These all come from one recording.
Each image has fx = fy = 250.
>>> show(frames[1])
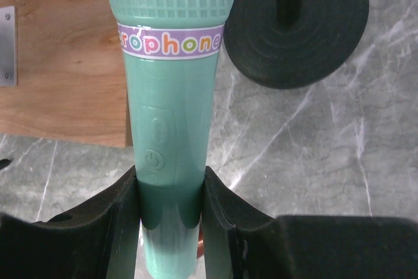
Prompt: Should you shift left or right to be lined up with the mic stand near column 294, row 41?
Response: Right

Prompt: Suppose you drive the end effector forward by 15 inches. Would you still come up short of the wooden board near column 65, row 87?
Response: No

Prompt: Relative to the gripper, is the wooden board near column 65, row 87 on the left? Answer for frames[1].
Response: Yes

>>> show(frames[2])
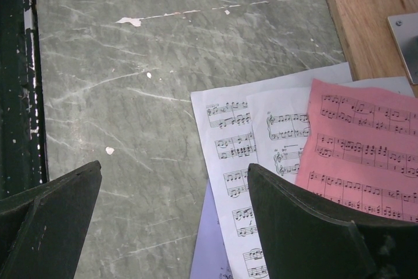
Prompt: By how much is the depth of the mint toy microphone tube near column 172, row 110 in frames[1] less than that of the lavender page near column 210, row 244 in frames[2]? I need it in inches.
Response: 7.3 inches

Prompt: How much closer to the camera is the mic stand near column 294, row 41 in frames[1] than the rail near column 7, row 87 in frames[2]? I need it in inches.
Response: 4.4 inches

